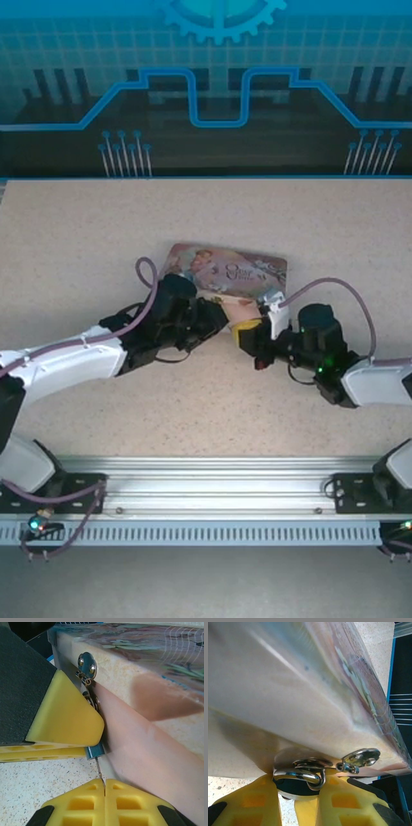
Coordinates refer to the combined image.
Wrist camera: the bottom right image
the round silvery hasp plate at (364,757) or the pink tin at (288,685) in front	pink tin
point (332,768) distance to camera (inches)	3.3
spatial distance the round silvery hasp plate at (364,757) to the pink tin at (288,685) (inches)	2.1
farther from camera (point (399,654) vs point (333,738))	point (399,654)
